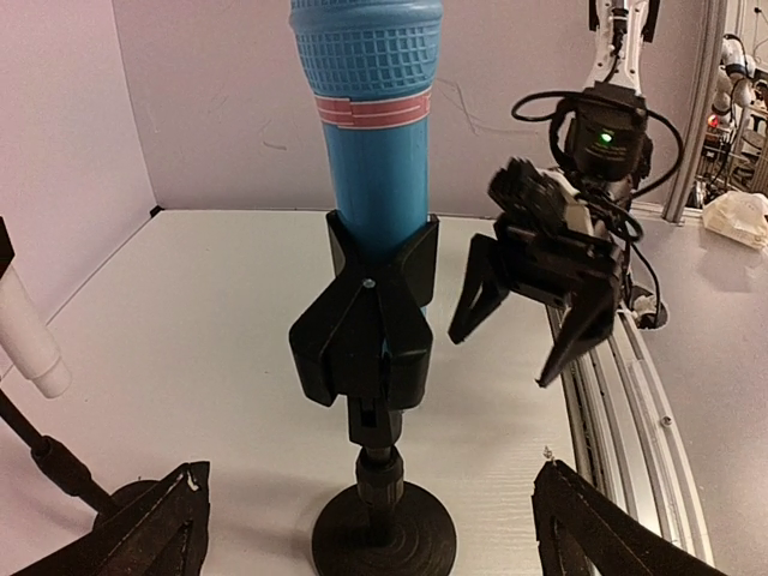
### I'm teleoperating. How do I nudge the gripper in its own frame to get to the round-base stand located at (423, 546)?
right: 37 mm, then down: 199 mm, then forward: 87 mm

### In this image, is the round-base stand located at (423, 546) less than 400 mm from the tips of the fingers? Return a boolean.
true

